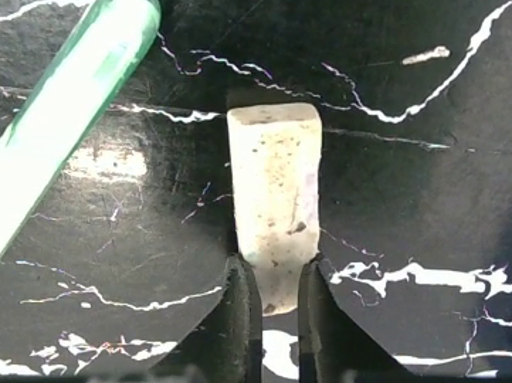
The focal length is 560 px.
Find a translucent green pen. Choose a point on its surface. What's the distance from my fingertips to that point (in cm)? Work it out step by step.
Where the fingertips would meet: pixel (282, 272), depth ≈ 14.9 cm
Translucent green pen: pixel (111, 39), depth ≈ 10.2 cm
Forward = object depth - fingertip depth = 10.2 - 14.9 = -4.7 cm
Right of the fingertips ≈ -3.1 cm
Down from the fingertips ≈ -4.9 cm
Distance = √(forward² + right² + down²) = √((-4.7)² + (-3.1)² + (-4.9)²) = 7.5 cm
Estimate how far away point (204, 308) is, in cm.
16.2
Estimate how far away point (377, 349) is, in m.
0.088
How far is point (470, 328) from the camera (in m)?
0.182
